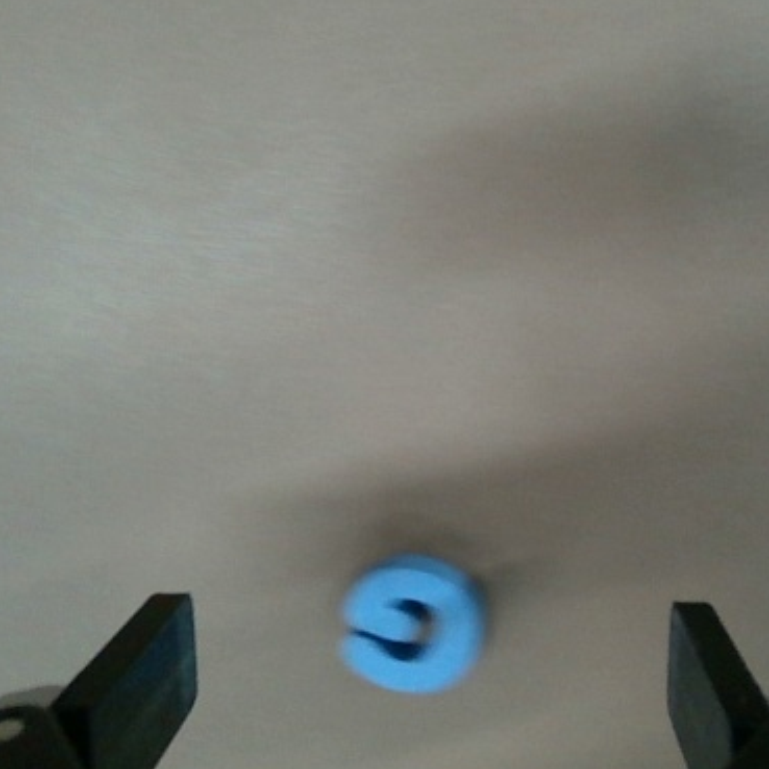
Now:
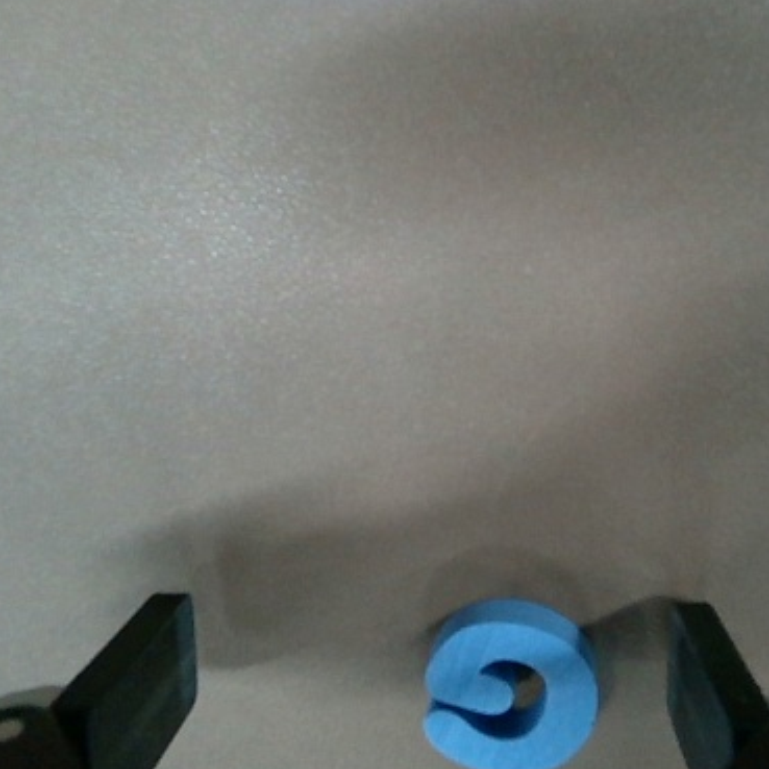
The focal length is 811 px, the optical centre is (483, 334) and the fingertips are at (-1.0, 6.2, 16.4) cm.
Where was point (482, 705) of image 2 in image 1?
[389, 633]
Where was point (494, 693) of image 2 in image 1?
[399, 624]
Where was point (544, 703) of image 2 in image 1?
[440, 636]
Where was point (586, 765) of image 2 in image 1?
[473, 689]
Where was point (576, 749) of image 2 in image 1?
[462, 674]
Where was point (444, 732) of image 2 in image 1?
[355, 652]
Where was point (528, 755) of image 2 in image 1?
[423, 675]
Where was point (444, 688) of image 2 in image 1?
[357, 617]
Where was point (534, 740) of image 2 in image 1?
[429, 665]
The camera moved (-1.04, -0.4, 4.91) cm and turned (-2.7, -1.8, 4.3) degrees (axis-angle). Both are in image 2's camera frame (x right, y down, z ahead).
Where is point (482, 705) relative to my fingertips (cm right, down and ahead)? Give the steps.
Same point in image 1: (389, 633)
Lens distortion: small
Corrected for the turn = (389, 633) rotated by (2.7, 1.8, -4.3) degrees = (437, 595)
Shift in y = 595 - 705 = -110 px
Pixels from centre = 595 - 334 = 261 px
Depth = (focal length * move down - pixels from centre * move ahead) / shift = (811 * (-0.4) - 261 * 4.91) / (-110) = (-324.4 - 1281.51) / (-110) = -1605.91 / (-110) = 14.6 cm
Right of the camera = (x - centre x) * depth / focal length = (482 - 483) * 14.6 / 811 = 0.0 cm
Down from the camera = (y - centre y) * depth / focal length = (705 - 334) * 14.6 / 811 = 6.7 cm
Offset = (right, down, depth) - fingertips = (0.0, 6.7, 14.6) - (-1.0, 6.2, 16.4) = (1.0, 0.5, -1.8) cm
Would closing now pinch that exact spot? yes
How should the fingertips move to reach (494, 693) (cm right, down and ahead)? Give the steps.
Same point in image 1: (399, 624)
Lens distortion: small
Corrected for the turn = (399, 624) rotated by (2.7, 1.8, -4.3) degrees = (446, 585)
Shift in y = 585 - 693 = -108 px
Pixels from centre = 585 - 334 = 251 px
Depth = (focal length * move down - pixels from centre * move ahead) / shift = (811 * (-0.4) - 251 * 4.91) / (-108) = (-324.4 - 1232.41) / (-108) = -1556.81 / (-108) = 14.4 cm
Right of the camera = (x - centre x) * depth / focal length = (494 - 483) * 14.4 / 811 = 0.2 cm
Down from the camera = (y - centre y) * depth / focal length = (693 - 334) * 14.4 / 811 = 6.4 cm
Offset = (right, down, depth) - fingertips = (0.2, 6.4, 14.4) - (-1.0, 6.2, 16.4) = (1.2, 0.2, -2.0) cm
Would closing now pinch that exact spot? yes
